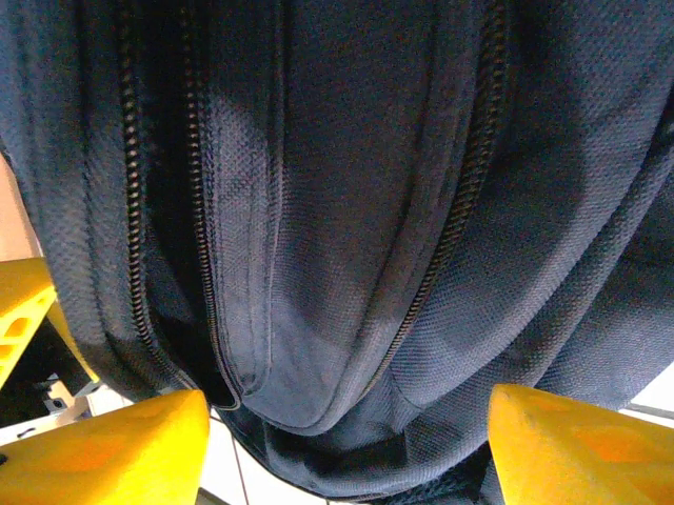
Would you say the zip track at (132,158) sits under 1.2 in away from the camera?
no
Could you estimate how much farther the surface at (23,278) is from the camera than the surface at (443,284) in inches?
3.3 in
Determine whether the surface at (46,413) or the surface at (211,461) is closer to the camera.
the surface at (46,413)
